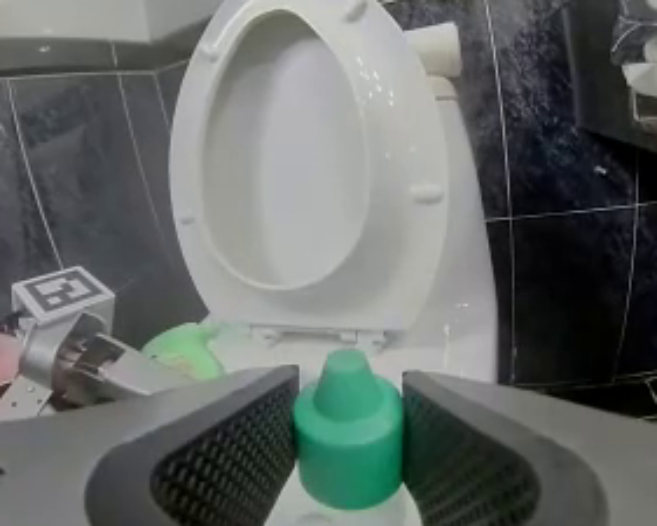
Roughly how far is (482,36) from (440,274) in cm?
40.4

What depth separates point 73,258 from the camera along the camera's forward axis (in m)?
0.549

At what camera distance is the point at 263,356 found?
1.481 ft

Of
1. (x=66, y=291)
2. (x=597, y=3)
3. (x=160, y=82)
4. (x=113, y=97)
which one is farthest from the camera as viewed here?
(x=160, y=82)

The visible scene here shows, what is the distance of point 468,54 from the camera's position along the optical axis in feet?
1.552

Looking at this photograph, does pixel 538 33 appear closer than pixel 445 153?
No

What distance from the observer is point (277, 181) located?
434 mm

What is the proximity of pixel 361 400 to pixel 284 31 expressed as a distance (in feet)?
1.327

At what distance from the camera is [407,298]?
13.86 inches

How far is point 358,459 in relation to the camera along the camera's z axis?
9.8 centimetres

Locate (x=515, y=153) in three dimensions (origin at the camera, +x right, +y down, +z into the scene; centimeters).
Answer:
(31.2, -17.4, 52.2)

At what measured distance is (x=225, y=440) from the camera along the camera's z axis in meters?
0.079

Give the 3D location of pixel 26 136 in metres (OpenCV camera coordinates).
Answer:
(-0.484, -0.174, 0.446)

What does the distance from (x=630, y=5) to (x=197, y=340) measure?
1.766ft

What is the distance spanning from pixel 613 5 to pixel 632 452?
453 mm

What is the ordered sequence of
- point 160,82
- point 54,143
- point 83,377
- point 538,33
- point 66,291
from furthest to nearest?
point 160,82 > point 54,143 > point 538,33 > point 66,291 > point 83,377

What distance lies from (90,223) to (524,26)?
2.660 ft

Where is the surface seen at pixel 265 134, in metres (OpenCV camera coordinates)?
(-0.082, -0.160, 0.423)

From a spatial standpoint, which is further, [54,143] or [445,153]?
[54,143]

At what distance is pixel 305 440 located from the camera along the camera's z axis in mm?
105

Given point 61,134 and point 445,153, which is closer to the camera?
point 445,153

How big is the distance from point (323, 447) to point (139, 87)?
791 mm

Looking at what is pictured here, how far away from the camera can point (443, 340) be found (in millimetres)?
404
